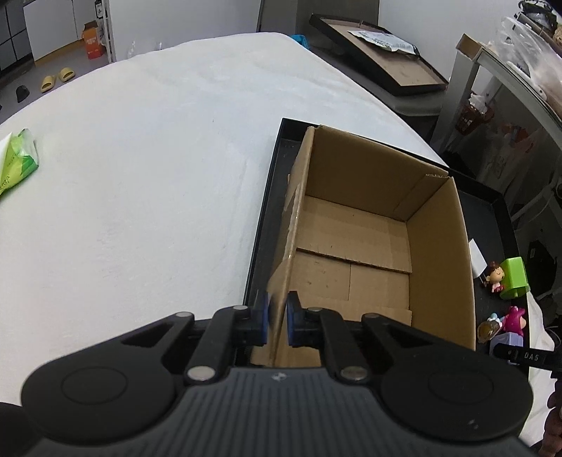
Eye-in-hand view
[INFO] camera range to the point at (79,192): 9.5 inches
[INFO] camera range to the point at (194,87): 14.2 inches
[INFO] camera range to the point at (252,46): 18.3 inches
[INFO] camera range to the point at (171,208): 9.8 inches
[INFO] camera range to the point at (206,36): 44.0 inches
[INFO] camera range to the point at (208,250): 9.2 inches
